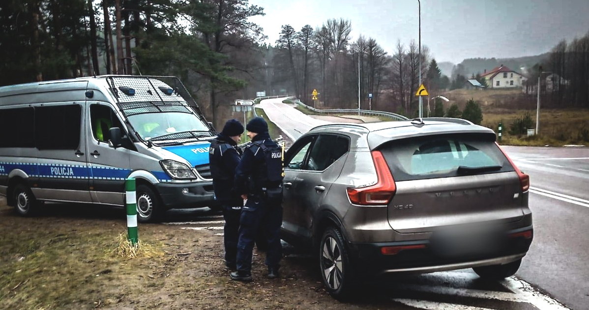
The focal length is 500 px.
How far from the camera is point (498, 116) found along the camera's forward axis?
5650 cm

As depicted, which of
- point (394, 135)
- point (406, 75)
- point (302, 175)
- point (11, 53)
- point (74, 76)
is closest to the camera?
point (394, 135)

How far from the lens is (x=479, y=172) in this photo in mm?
4426

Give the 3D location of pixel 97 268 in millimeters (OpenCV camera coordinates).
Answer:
(-2311, 1339, 5879)

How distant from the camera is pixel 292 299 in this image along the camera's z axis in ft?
15.6

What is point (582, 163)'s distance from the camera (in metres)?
17.2

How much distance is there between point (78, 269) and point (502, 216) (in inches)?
184

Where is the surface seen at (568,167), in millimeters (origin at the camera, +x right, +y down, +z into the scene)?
(8765, 410, 16047)

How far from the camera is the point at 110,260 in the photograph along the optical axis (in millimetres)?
6219

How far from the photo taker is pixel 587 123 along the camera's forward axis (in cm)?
4297

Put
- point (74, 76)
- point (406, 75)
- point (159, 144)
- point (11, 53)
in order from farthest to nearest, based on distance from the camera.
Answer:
point (406, 75) > point (74, 76) > point (11, 53) > point (159, 144)

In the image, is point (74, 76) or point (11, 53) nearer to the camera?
point (11, 53)

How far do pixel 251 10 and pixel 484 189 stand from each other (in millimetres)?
40402

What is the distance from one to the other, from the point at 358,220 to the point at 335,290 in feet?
2.74

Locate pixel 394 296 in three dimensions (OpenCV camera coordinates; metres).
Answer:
(0.96, 1.35, 4.79)

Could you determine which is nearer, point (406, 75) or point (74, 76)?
point (74, 76)

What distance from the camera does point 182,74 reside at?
1120 inches

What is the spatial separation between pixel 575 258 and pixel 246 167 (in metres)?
4.06

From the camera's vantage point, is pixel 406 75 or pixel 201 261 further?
pixel 406 75

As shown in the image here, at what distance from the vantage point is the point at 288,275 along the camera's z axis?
556cm

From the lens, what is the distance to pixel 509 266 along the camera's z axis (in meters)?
4.99

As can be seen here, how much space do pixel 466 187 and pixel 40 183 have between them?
28.4ft

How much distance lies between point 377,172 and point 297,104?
248ft
